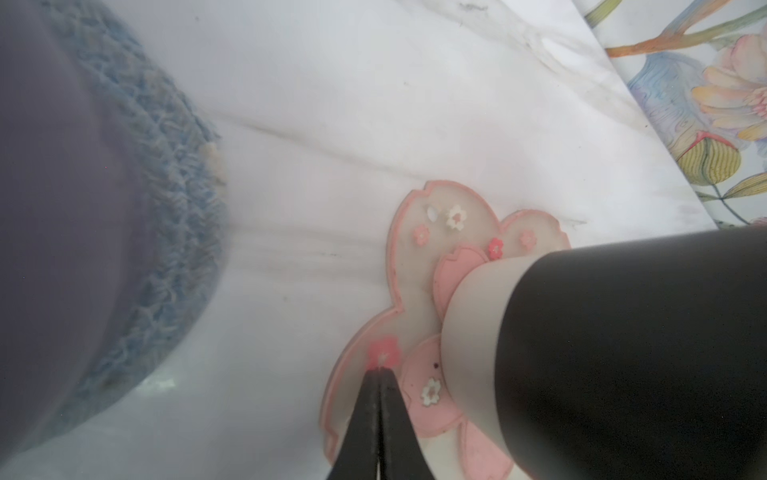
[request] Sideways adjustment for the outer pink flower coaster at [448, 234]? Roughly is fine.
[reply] right 0.03 meters
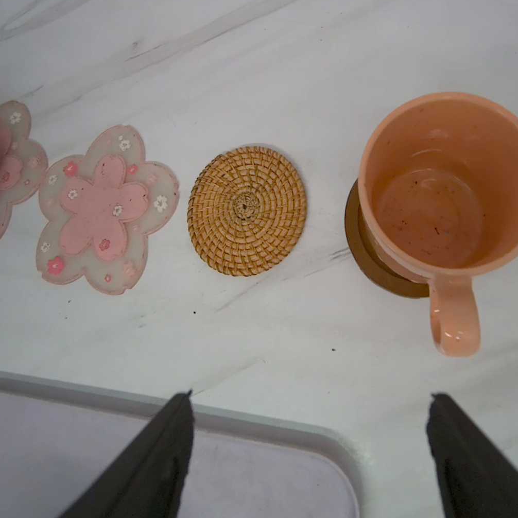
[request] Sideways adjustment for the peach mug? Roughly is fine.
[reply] right 0.10 meters
